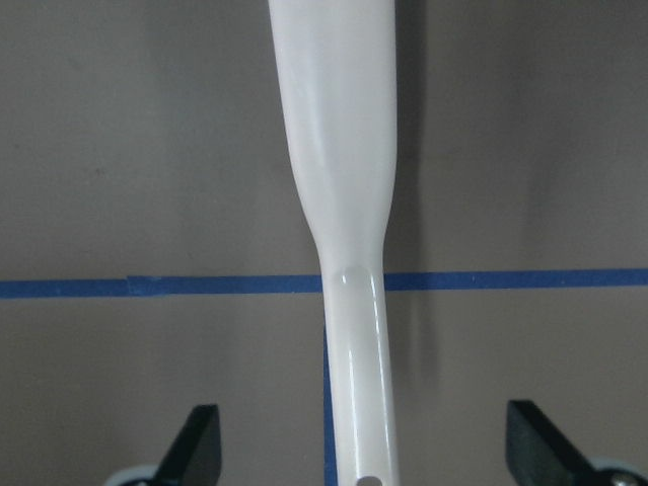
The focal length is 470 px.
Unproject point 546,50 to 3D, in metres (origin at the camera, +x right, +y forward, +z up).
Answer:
(0.095, 0.198, 0.083)

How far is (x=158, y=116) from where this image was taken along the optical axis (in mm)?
204

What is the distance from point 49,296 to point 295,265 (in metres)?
0.123

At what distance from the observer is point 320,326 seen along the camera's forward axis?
243mm

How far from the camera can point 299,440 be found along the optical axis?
269mm

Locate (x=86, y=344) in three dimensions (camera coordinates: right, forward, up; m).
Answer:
(-0.123, 0.244, -0.053)

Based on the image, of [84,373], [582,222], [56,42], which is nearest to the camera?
[56,42]

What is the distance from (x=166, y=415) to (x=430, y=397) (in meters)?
0.147

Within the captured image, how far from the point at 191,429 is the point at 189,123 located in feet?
0.430

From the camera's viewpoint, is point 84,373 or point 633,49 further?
point 84,373

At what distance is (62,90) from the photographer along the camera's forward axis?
199mm

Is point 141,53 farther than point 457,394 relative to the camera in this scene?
No

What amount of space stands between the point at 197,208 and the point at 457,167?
0.402 ft

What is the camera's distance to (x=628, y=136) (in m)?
0.213

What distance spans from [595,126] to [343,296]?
0.143m

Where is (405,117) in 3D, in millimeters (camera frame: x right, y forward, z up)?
(36, 207, 56)

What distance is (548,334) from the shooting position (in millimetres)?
250

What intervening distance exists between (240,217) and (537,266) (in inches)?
5.89

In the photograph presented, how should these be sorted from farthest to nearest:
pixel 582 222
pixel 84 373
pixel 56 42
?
pixel 84 373, pixel 582 222, pixel 56 42

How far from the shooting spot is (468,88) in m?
0.203

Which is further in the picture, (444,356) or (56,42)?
(444,356)

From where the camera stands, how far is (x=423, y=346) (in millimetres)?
250

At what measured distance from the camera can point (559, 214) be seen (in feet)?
0.740
